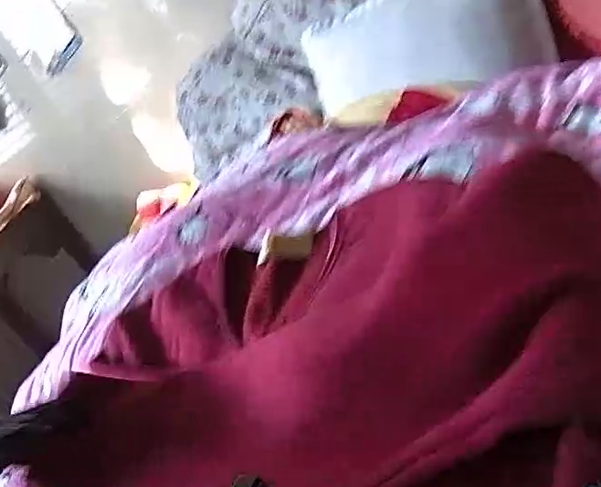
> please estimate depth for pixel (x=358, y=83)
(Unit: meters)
Roughly 0.838 m from the viewpoint.
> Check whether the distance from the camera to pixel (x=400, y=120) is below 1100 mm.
Yes.
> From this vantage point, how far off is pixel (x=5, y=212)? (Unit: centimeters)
Roughly 188.4 cm from the viewpoint.
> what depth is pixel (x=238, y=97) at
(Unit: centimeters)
I'd estimate 108.5 cm.
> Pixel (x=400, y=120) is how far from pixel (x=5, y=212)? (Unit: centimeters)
Somewhere around 169.5 cm.
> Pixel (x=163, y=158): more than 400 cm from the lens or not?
No.
